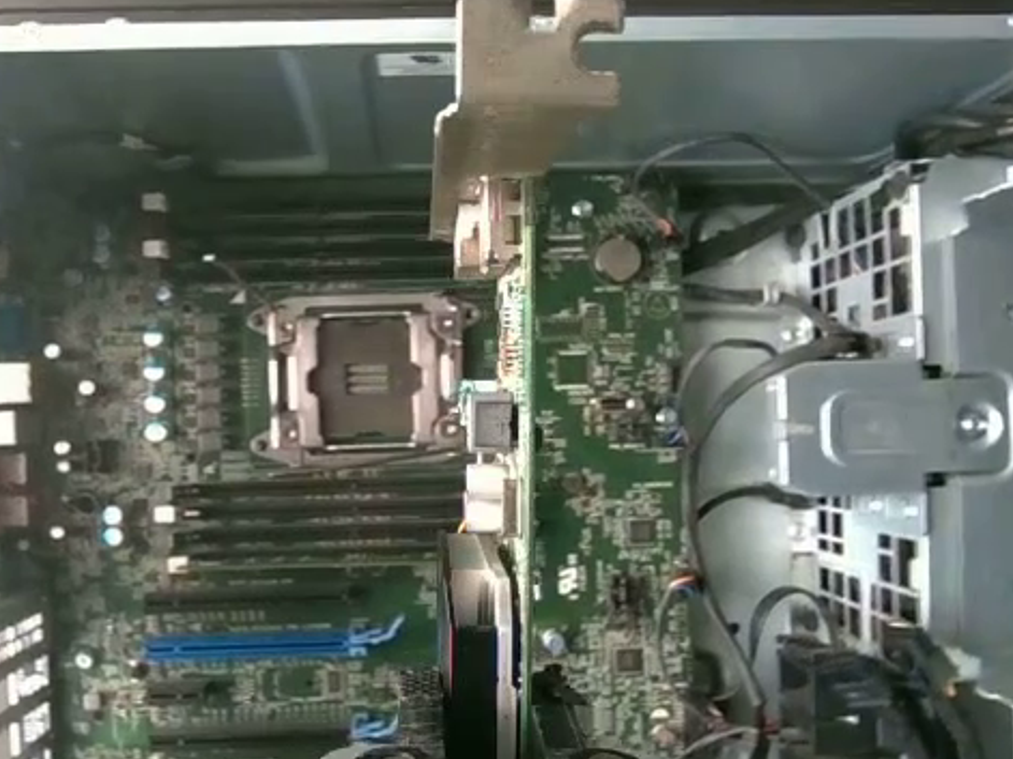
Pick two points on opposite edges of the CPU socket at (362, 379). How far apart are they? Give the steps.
True size ~ 8.3 cm
Opposite edges: (270, 381), (460, 377)
Size in the image = sqrt((460 - 270)**2 + (381 - 377)**2) = 190 px
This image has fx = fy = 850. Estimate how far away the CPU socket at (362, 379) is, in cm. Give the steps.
Distance = focal length * true size / size in the image = 850 * 8.3 / 190 = 37.1 cm
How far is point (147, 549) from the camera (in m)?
0.38
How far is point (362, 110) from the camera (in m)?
0.31
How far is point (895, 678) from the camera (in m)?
0.31
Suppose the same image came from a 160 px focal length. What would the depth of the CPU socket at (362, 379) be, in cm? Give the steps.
Distance = focal length * true size / size in the image = 160 * 8.3 / 190 = 7.0 cm
